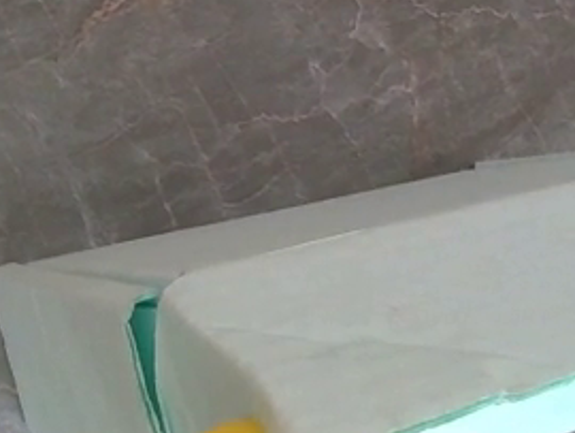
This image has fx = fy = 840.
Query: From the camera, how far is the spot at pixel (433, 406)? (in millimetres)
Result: Estimated at 91 millimetres.
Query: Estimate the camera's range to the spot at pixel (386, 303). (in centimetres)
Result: I'd say 10.4 centimetres.
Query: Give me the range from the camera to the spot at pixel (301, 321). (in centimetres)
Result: 10.0 centimetres.
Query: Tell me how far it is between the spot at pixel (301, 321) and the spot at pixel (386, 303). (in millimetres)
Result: Around 11 millimetres.
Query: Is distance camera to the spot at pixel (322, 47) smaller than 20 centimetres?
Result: no
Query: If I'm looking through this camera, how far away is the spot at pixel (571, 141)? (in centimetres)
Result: It's 29.2 centimetres away.
